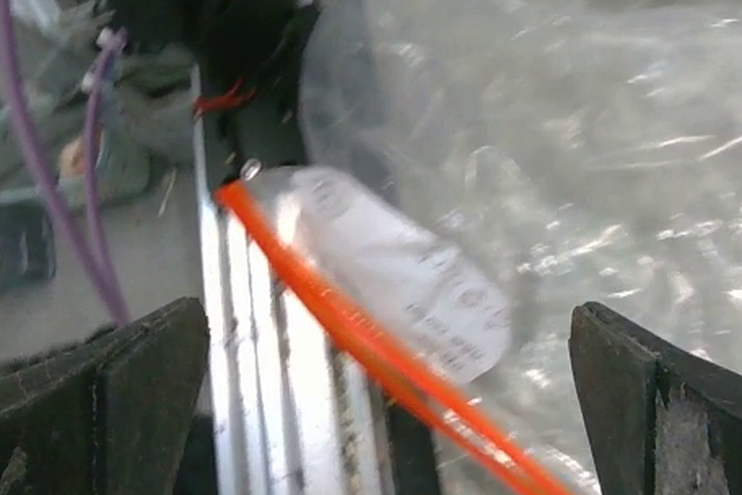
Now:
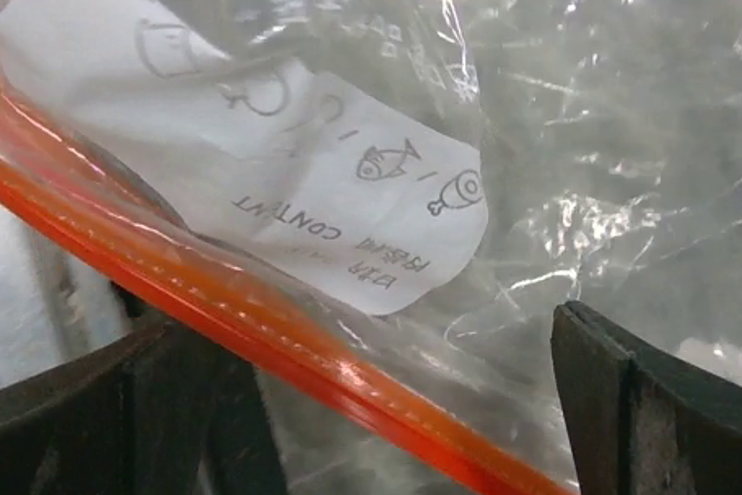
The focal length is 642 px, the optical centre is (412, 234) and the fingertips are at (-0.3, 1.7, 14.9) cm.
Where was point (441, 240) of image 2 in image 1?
[489, 343]
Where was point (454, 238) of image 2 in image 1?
[495, 343]
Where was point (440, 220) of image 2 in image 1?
[490, 332]
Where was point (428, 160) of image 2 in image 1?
[489, 300]
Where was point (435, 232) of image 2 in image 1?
[487, 338]
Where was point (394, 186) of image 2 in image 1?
[473, 311]
